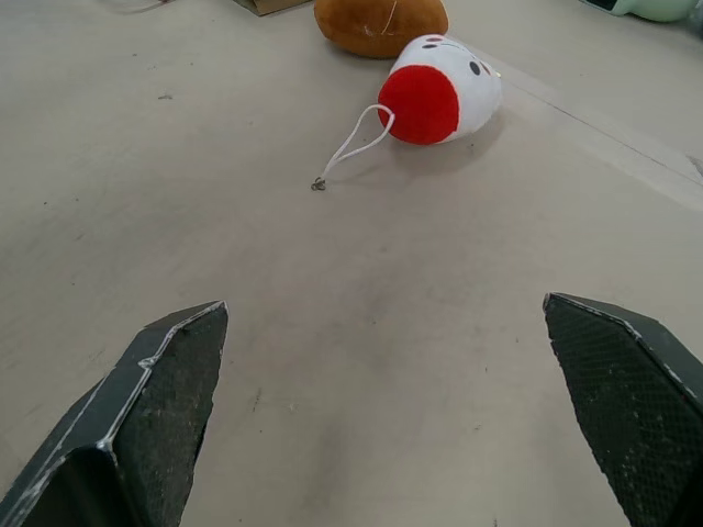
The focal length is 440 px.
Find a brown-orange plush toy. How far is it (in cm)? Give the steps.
Position in the image: (369, 27)
Edges: (321, 29), (447, 29)
Size in pixels = 447 - 321 = 126 px
True size ~ 8.9 cm
Distance = focal length * true size / size in pixels = 440 * 8.9 / 126 = 31.1 cm
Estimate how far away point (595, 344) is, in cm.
8.2
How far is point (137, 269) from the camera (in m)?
0.189
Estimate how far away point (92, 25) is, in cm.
30.0
